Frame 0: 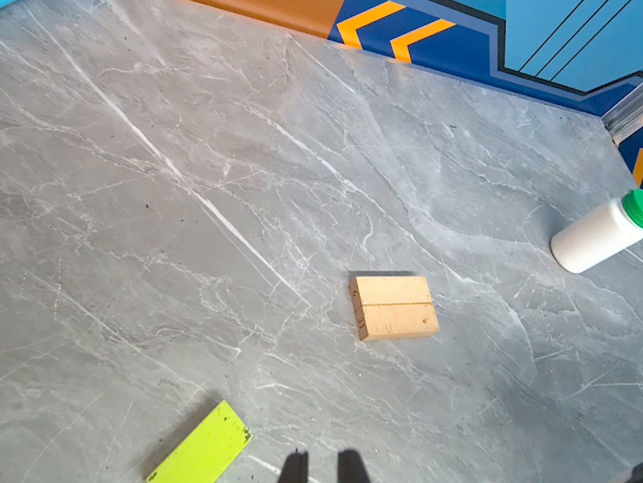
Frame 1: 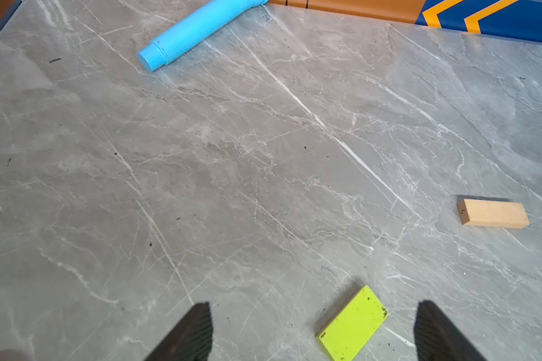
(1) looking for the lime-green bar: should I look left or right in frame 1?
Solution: right
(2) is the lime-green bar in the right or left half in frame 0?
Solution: left
